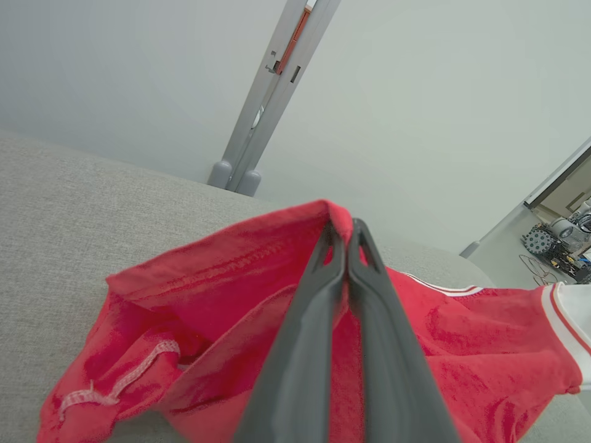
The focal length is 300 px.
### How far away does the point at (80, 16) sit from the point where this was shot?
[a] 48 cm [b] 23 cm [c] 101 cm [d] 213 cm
[a]

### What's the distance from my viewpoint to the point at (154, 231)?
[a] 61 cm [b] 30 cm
[b]

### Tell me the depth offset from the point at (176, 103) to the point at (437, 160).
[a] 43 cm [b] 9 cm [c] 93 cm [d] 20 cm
[d]

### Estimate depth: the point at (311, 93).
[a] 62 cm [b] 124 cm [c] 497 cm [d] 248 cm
[a]

